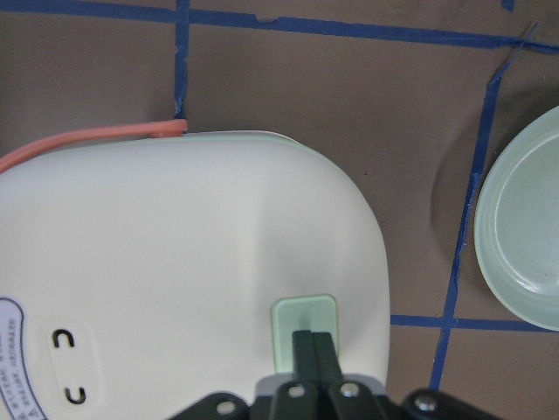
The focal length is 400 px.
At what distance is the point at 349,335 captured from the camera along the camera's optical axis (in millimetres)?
163

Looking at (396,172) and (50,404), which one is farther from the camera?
(396,172)

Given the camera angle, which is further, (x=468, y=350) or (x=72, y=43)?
(x=468, y=350)

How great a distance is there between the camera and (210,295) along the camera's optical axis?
0.156m

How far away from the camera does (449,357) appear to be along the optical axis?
0.377 meters

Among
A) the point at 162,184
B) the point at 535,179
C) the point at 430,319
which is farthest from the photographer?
the point at 430,319

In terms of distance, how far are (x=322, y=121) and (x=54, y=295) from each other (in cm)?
22.9

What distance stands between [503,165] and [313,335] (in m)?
0.245

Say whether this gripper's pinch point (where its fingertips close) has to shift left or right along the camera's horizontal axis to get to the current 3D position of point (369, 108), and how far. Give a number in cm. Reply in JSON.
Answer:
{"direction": "right", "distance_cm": 5.7}

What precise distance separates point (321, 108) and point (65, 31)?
0.663 feet

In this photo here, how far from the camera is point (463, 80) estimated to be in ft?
1.043

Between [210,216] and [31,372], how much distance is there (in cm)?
9.7

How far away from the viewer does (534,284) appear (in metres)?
0.348

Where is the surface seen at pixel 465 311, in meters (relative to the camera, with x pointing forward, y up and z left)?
(0.366, -0.095, -0.164)

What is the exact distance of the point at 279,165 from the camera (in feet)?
0.514

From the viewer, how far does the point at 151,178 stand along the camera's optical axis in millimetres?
152

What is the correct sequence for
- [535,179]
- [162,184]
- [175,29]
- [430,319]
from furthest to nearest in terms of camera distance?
[430,319], [535,179], [175,29], [162,184]

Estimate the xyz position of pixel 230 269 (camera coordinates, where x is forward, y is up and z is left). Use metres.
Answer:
(0.154, -0.024, 0.021)

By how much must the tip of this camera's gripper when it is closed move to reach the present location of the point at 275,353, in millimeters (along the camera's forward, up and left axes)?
(2, 2, 14)

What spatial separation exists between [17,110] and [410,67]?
30.9cm

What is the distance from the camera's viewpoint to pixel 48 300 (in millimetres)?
154

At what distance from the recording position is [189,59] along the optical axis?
1.011ft

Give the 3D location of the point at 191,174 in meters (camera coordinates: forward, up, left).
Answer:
(0.152, 0.012, 0.035)

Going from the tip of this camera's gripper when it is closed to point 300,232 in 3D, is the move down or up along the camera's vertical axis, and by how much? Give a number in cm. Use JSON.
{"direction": "up", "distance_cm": 5.1}

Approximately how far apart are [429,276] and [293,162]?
0.246m

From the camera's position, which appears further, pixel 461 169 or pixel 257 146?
pixel 461 169

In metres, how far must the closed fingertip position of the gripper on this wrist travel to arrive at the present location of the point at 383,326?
0.034
